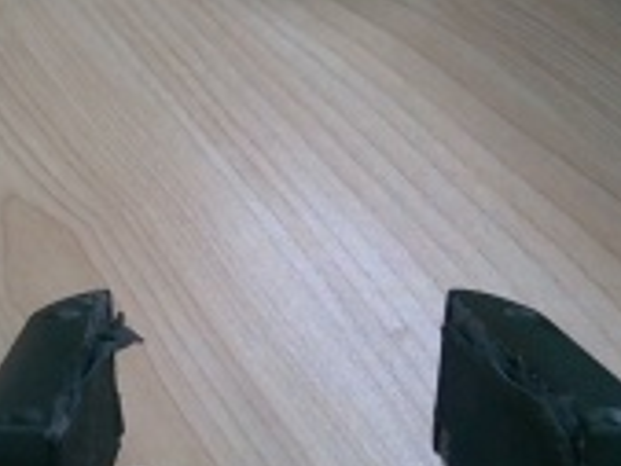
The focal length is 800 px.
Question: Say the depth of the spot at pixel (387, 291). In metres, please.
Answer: 0.189 metres

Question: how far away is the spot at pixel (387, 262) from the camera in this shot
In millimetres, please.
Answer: 194 millimetres

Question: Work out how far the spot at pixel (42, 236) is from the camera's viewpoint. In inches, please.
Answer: 8.0 inches

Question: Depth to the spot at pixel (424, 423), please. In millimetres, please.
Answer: 171 millimetres

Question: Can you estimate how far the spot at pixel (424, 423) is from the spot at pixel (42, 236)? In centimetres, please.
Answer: 10.8 centimetres

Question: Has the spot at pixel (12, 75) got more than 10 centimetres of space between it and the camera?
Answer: Yep

